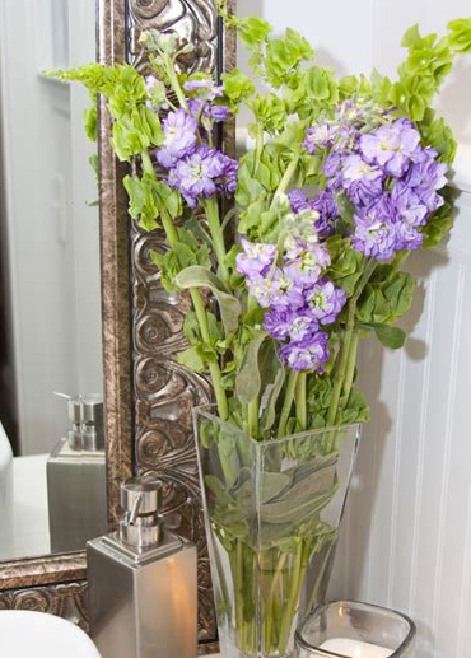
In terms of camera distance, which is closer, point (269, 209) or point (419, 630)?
point (269, 209)

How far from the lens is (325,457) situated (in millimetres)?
871

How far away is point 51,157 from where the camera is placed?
2.84 ft

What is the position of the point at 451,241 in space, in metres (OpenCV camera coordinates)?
(0.18, -0.07, 0.84)

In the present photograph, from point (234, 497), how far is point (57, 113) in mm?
361

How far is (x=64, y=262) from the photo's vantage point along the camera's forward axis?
888mm

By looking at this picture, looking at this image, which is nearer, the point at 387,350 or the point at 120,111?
the point at 120,111

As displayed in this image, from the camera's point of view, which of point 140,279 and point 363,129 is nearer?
point 363,129

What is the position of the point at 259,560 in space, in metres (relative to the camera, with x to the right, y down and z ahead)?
(0.02, 0.20, 0.87)

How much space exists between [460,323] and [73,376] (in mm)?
342

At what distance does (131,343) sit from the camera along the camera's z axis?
927 millimetres

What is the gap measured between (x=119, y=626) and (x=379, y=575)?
292mm

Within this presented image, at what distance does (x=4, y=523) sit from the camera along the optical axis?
0.92 metres

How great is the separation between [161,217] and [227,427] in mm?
188

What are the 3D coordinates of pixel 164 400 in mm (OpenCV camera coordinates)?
(-66, 67, 949)

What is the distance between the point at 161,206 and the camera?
84 cm

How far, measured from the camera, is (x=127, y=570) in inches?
33.0

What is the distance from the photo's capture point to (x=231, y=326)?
820 mm

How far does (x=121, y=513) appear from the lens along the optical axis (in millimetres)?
950

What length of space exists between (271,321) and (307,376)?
13cm

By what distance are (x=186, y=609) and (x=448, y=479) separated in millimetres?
253
